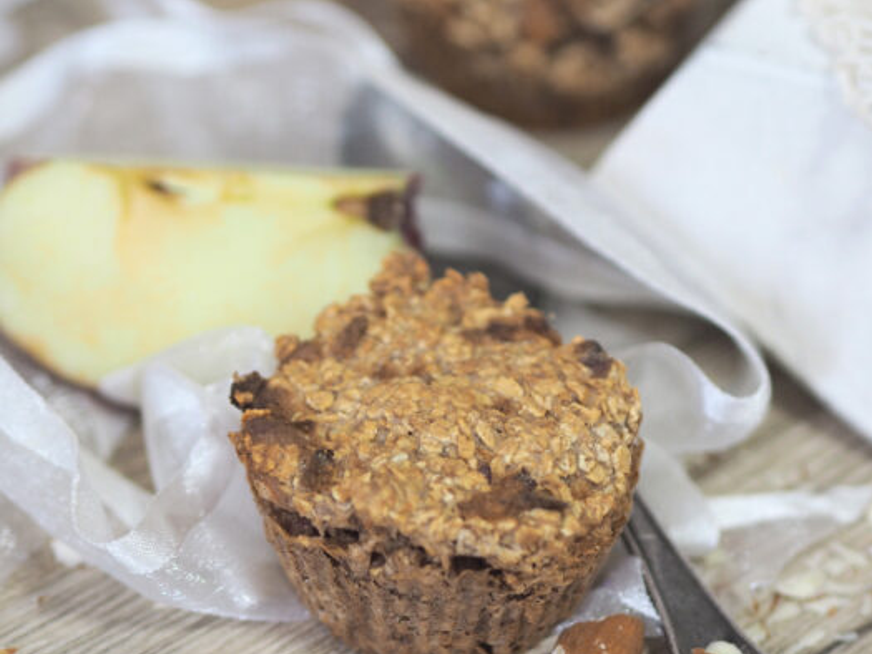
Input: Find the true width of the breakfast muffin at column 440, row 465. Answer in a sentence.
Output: A grasp on the breakfast muffin at column 440, row 465 requires a jaw opening of about 4.9 centimetres.
